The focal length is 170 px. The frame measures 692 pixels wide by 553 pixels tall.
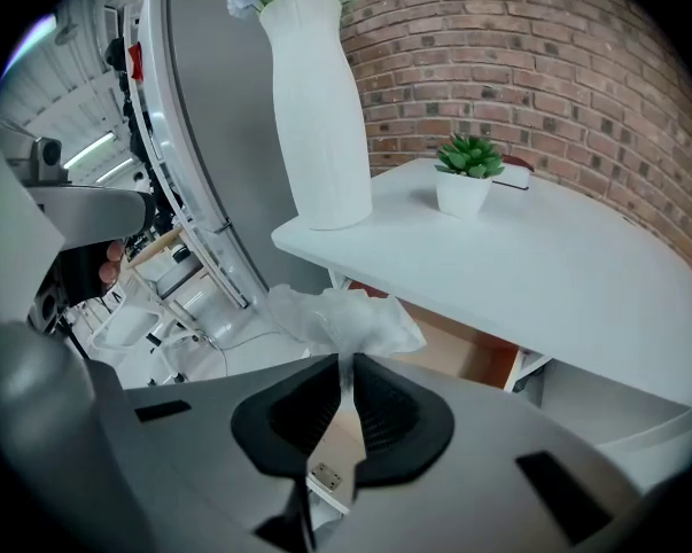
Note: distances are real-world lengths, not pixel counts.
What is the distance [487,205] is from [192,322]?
1623mm

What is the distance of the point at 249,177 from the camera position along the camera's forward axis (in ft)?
1.487

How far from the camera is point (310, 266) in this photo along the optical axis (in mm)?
813

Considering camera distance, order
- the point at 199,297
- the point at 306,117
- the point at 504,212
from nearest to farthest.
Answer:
1. the point at 306,117
2. the point at 504,212
3. the point at 199,297

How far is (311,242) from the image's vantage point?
171 millimetres

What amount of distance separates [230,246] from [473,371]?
2.277ft

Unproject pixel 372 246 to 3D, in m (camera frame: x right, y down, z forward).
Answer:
(0.023, -0.027, 0.151)

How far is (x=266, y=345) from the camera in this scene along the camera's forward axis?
870 millimetres

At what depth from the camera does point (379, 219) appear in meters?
0.185

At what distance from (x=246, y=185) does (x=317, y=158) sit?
46.2cm

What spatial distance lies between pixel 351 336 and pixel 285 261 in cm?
64.2

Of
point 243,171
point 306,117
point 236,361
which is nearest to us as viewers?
point 306,117

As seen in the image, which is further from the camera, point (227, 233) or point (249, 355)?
point (249, 355)

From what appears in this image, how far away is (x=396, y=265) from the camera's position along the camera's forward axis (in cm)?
12.8

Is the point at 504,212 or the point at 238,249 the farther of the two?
the point at 238,249

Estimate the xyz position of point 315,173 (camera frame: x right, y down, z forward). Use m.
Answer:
(-0.029, -0.095, 0.144)

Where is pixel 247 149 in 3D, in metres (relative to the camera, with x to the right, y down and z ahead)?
(-0.301, -0.382, 0.410)

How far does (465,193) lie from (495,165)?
0.134ft

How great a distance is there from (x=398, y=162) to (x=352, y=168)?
1.917 ft

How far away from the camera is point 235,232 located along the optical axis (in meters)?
0.485

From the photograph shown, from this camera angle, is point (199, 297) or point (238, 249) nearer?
point (238, 249)

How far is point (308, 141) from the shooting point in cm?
12.6

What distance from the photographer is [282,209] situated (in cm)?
59.4
